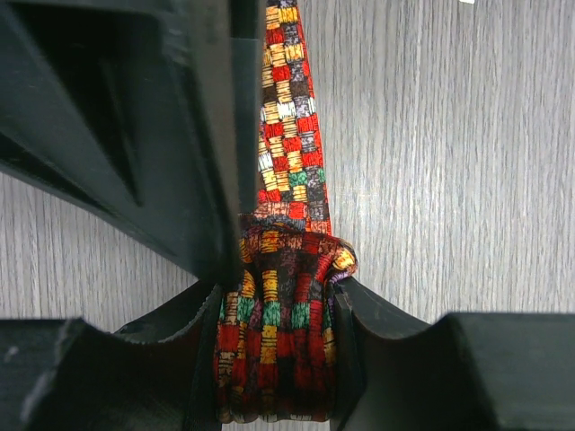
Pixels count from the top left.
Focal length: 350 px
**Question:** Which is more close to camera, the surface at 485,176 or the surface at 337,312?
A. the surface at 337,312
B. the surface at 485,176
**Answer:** A

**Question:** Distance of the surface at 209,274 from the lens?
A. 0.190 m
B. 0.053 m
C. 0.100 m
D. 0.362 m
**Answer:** C

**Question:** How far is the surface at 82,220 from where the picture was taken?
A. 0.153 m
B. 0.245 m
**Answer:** A

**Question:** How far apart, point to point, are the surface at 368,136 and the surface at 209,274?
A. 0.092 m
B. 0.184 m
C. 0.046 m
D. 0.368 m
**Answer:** A

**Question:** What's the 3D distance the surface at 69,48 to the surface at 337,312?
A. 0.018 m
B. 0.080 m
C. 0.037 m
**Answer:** B

